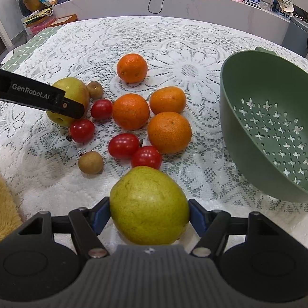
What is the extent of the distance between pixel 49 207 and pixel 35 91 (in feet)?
0.46

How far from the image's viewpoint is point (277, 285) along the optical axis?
3.3 cm

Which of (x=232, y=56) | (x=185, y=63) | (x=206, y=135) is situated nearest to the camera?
(x=232, y=56)

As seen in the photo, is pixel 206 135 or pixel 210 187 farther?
pixel 206 135

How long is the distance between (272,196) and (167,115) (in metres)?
0.14

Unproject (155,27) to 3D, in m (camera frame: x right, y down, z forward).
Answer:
(0.007, -0.323, 0.371)

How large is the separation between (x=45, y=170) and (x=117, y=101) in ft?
0.43

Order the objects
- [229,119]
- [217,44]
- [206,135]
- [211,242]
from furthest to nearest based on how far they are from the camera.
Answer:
1. [217,44]
2. [206,135]
3. [229,119]
4. [211,242]

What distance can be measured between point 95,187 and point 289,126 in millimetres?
294

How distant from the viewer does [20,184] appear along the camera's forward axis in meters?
0.20

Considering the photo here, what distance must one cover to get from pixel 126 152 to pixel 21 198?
0.16 meters

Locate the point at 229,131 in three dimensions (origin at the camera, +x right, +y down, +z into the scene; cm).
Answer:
(6.6, -2.0, 14.5)

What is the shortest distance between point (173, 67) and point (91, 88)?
0.463 ft

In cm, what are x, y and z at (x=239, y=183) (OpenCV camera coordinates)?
(9.9, 3.4, 18.6)

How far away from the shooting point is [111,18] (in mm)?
429

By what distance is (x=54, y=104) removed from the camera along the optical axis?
0.12m

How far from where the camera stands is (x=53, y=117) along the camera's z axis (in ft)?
0.65

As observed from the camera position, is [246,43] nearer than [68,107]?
No

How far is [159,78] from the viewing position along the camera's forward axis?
27.0 centimetres

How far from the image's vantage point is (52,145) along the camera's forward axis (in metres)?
0.22

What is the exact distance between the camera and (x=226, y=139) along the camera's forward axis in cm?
16.6

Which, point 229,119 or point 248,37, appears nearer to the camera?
point 229,119

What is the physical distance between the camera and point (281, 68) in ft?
0.60
